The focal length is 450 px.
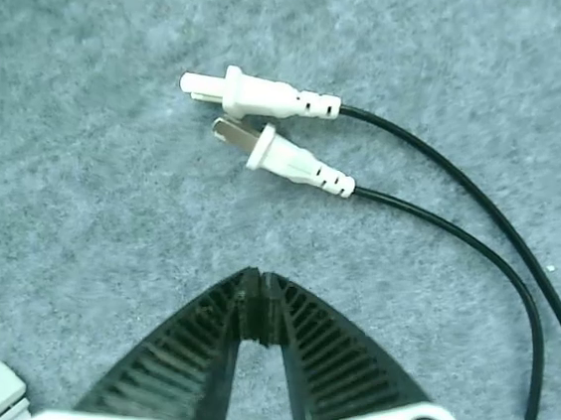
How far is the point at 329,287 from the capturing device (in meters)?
0.17

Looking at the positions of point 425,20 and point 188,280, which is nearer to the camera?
point 425,20

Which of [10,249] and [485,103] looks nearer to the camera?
[485,103]

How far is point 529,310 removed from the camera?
0.507 ft

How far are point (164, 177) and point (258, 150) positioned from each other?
1.82 inches

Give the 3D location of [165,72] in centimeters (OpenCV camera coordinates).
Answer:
(-4.2, -5.0, 16.4)

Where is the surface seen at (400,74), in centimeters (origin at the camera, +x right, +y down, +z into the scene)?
(4.1, -4.7, 15.3)

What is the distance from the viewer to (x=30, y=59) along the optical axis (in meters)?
0.17

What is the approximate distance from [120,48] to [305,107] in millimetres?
73

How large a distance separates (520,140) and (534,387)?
0.09m

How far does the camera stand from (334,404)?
85 millimetres

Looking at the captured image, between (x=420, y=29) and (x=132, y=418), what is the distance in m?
0.14

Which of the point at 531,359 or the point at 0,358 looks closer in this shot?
the point at 531,359

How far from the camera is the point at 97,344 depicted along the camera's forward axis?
7.32 inches

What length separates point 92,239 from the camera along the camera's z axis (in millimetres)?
179

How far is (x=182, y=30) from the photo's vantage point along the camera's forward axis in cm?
16.1

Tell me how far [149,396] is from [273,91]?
9.6 cm

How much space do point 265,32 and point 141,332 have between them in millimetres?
125

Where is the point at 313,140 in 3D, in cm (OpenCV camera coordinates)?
(1.2, -2.5, 16.0)

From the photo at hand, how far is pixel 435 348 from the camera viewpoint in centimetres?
16.6

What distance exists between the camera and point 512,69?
14.7 centimetres
